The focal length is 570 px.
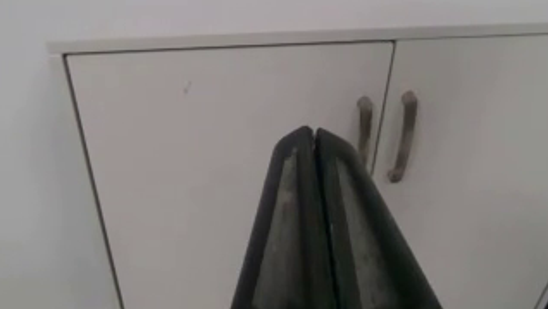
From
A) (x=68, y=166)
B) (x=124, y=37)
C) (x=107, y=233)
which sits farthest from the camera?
(x=68, y=166)

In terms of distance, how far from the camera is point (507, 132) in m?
0.52

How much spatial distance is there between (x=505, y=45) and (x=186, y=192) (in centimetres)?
29.7

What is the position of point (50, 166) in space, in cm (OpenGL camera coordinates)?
(-30.5, -1.7, -76.1)

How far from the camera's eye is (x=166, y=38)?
1.345 ft

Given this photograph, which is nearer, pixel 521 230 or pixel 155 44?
pixel 155 44

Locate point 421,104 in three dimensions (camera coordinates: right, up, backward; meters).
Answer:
(0.126, 0.043, -0.484)

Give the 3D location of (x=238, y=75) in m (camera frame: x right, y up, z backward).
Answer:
(-0.028, 0.061, -0.437)

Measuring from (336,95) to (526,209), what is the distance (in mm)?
282

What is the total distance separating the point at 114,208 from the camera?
1.642 ft

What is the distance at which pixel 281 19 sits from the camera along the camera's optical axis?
0.43 m

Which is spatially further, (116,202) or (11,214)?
(11,214)

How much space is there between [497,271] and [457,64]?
318 mm

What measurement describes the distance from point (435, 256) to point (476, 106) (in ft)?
0.67

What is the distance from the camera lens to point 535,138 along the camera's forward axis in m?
0.54

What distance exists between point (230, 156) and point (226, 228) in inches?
3.44

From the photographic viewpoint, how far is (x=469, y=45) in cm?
45.5

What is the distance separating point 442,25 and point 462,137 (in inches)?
4.87

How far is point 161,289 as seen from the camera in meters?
0.58

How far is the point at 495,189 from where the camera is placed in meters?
0.57

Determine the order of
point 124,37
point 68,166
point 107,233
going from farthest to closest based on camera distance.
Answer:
point 68,166 → point 107,233 → point 124,37

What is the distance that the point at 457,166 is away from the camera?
1.780 feet

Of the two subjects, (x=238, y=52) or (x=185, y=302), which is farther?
(x=185, y=302)
